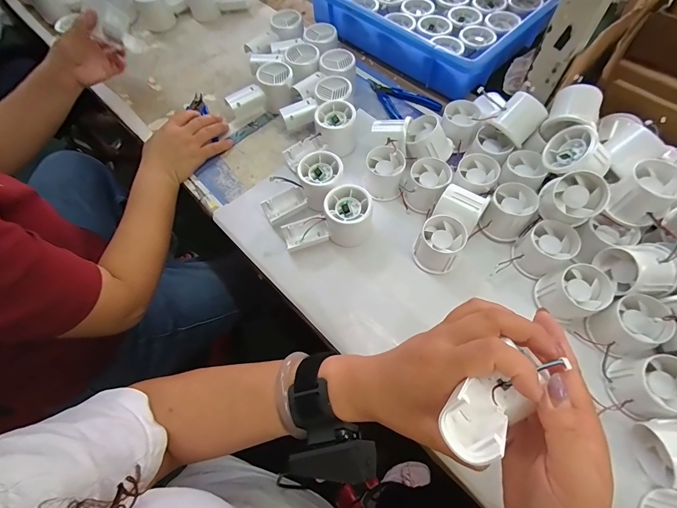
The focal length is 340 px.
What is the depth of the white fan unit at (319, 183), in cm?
45.6
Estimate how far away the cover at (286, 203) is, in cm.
45.8
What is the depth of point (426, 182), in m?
0.43
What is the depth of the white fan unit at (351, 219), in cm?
43.2
